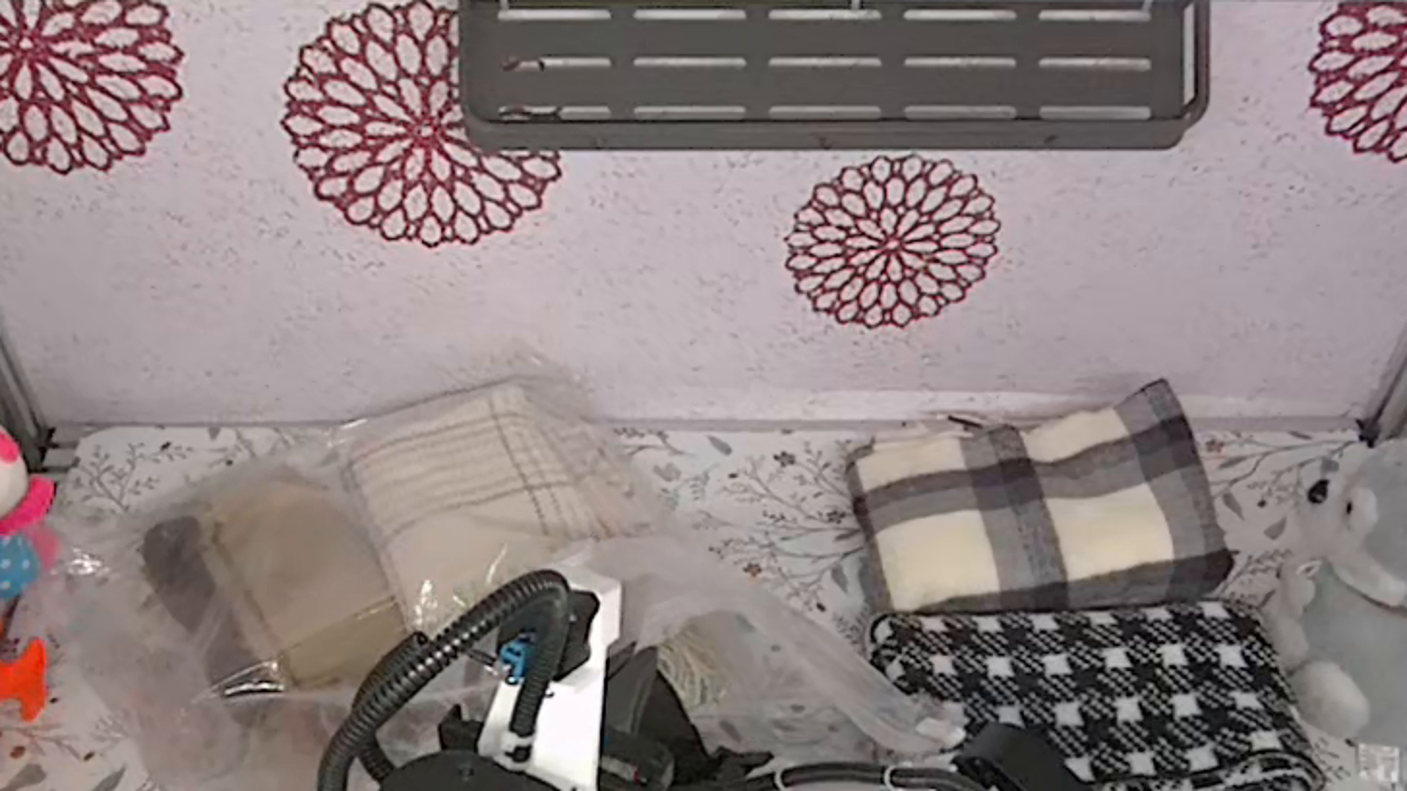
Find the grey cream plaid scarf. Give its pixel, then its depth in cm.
(1111, 498), 110.1 cm
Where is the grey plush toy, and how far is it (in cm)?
(1378, 612), 96.2 cm
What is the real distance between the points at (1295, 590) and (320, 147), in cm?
77.4
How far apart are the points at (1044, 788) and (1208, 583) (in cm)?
51.4
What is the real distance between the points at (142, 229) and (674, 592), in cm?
50.1
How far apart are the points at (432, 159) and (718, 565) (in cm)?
38.2
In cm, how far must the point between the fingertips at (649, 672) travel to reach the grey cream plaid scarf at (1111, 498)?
55.7
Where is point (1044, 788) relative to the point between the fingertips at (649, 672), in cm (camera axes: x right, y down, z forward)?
17.8, 5.0, -3.2
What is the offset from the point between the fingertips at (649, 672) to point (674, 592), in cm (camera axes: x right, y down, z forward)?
2.0, -3.0, 44.7
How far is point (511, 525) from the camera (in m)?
1.084
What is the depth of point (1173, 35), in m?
0.954
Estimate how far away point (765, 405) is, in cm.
126.9
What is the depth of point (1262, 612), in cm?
103.7
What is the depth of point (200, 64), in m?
1.016
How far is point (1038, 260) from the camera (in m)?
1.160
